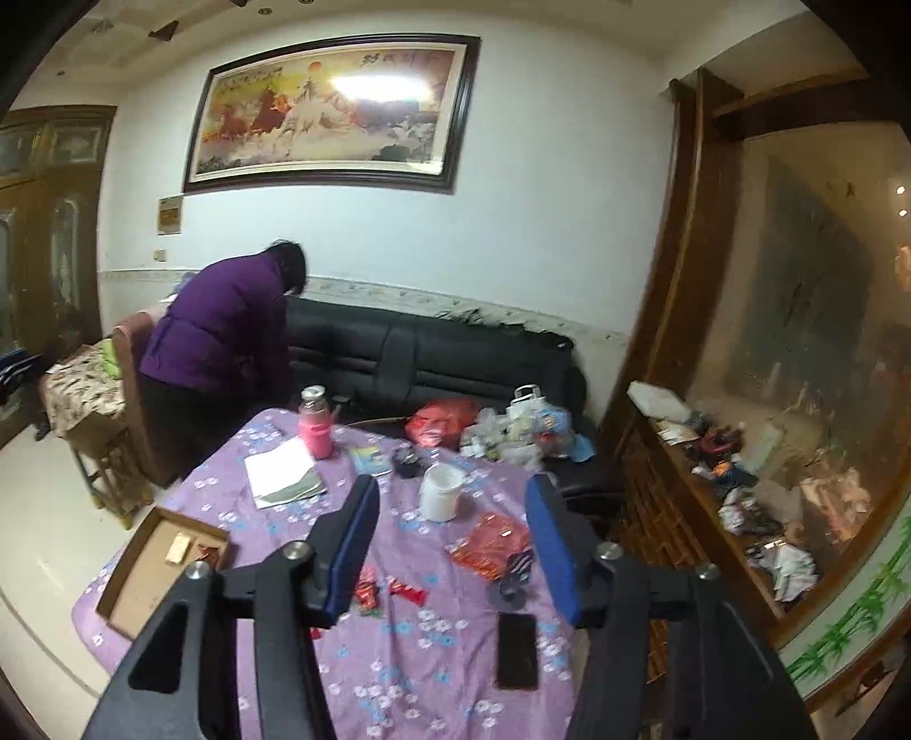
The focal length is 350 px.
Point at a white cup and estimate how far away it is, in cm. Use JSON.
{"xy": [439, 490], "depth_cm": 70.8}
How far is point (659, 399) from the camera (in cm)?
131.1
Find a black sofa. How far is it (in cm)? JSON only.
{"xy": [432, 358], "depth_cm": 176.3}
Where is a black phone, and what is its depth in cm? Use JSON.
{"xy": [517, 651], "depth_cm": 47.5}
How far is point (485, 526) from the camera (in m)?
0.74
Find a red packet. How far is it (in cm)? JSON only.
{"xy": [492, 540], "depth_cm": 70.2}
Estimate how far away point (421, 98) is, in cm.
139.4
